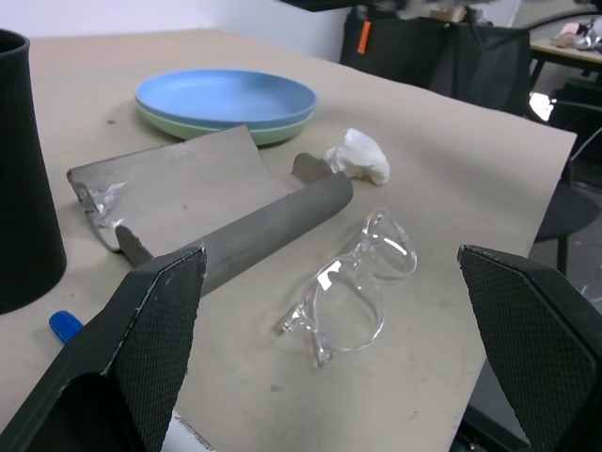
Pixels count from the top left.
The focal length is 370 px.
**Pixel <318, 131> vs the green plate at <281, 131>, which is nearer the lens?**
the green plate at <281, 131>

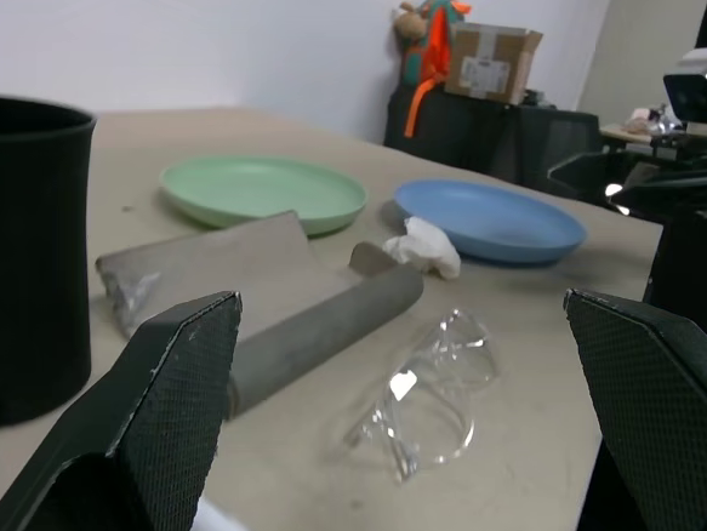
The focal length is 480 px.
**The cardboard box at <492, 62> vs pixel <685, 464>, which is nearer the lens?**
pixel <685, 464>

